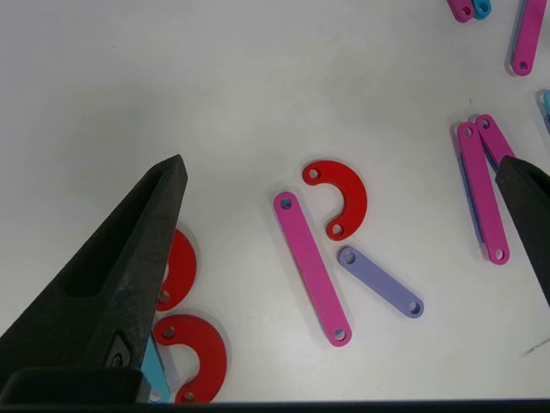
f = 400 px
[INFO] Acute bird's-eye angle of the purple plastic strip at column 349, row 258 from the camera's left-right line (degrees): 38
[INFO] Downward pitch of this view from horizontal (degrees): 83
